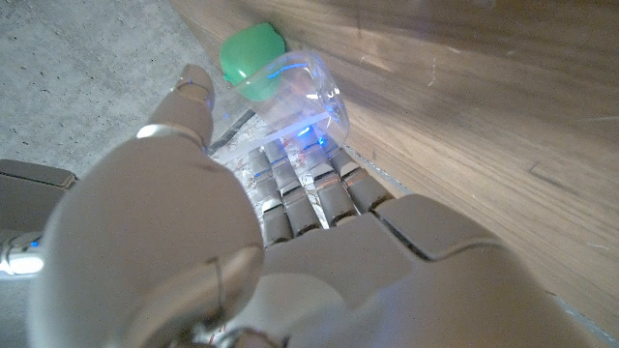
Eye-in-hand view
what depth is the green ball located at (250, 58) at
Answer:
Roughly 23.1 centimetres from the viewpoint.
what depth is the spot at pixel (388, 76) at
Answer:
Roughly 16.2 centimetres from the viewpoint.
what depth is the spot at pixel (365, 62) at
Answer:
Roughly 17.1 centimetres from the viewpoint.
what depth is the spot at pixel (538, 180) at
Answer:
Roughly 12.7 centimetres from the viewpoint.
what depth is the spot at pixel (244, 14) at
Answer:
Roughly 28.5 centimetres from the viewpoint.
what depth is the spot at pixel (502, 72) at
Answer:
Roughly 10.3 centimetres from the viewpoint.
